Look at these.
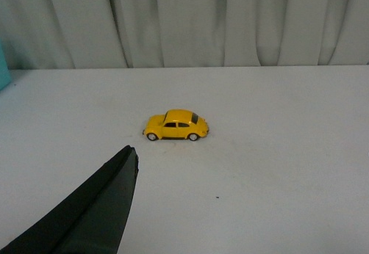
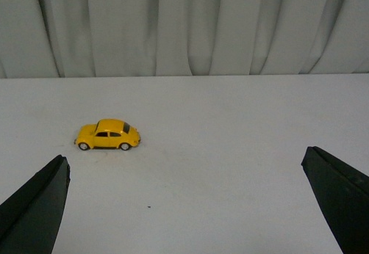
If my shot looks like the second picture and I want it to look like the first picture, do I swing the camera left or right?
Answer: left
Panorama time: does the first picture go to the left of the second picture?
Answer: yes
